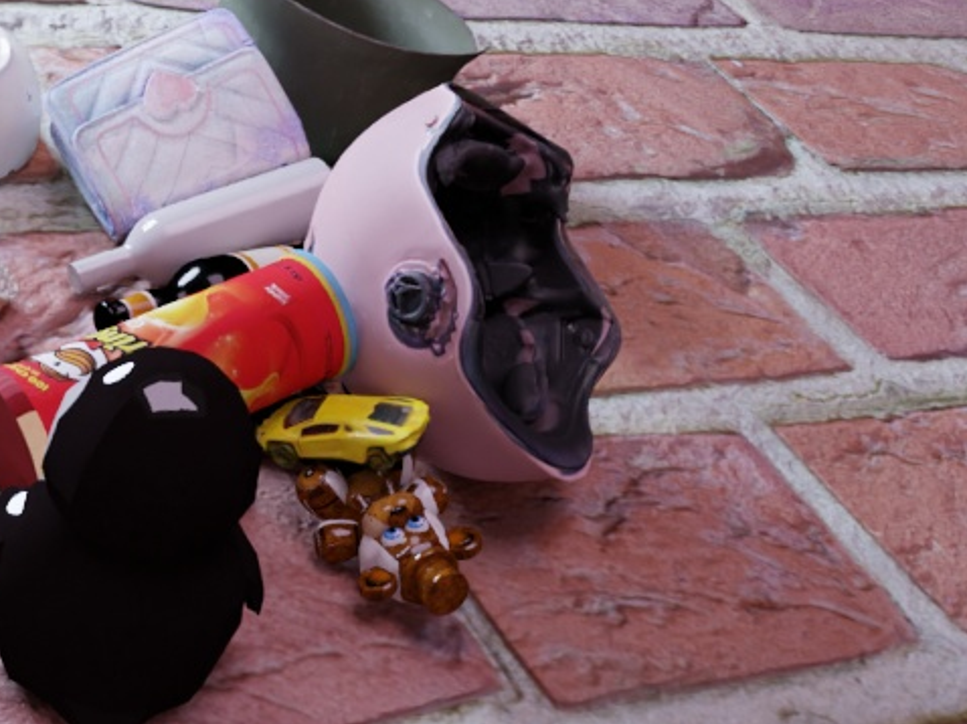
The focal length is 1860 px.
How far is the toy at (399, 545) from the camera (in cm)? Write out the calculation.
Opposite edges: (312, 535), (481, 536)
Physical span: about 9.6 cm
Span in pixels = sqrt((481 - 312)^2 + (536 - 535)^2) = 169 px
Distance from the camera = focal length * physical span / span in pixels = 1860 * 9.6 / 169 = 105.7 cm
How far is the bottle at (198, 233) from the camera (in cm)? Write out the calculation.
Opposite edges: (71, 276), (319, 195)
Physical span: about 17.8 cm
Span in pixels = sqrt((319 - 71)^2 + (276 - 195)^2) = 261 px
Distance from the camera = focal length * physical span / span in pixels = 1860 * 17.8 / 261 = 126.9 cm
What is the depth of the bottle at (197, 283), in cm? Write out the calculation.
Opposite edges: (92, 322), (287, 246)
Physical span: about 13.7 cm
Span in pixels = sqrt((287 - 92)^2 + (322 - 246)^2) = 209 px
Distance from the camera = focal length * physical span / span in pixels = 1860 * 13.7 / 209 = 121.9 cm
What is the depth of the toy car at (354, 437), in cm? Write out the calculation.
Opposite edges: (256, 428), (424, 433)
Physical span: about 9.7 cm
Span in pixels = sqrt((424 - 256)^2 + (433 - 428)^2) = 168 px
Distance from the camera = focal length * physical span / span in pixels = 1860 * 9.7 / 168 = 107.4 cm
